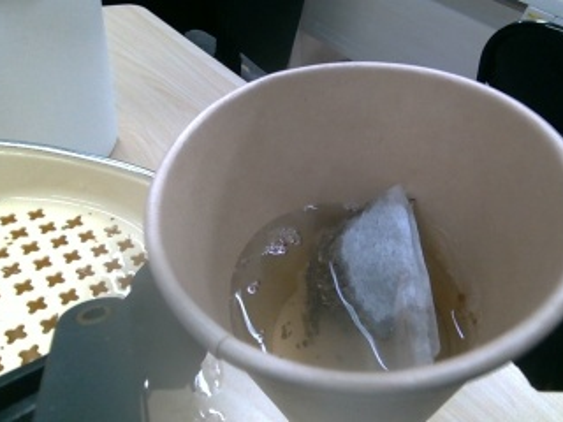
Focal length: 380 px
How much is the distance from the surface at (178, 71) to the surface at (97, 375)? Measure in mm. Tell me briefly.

Roughly 519mm in a straight line.

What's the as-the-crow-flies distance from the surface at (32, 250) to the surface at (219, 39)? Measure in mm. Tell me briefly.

1519mm

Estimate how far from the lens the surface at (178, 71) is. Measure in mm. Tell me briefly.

Roughly 518mm.

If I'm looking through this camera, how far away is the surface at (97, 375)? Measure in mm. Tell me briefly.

About 56mm.

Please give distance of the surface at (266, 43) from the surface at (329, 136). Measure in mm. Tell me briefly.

Just about 1477mm.

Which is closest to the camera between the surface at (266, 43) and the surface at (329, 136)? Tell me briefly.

Should be the surface at (329, 136).

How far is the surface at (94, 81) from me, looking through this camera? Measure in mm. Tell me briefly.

The camera is 314mm from the surface at (94, 81).

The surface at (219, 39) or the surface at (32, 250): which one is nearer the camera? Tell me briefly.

It's the surface at (32, 250).

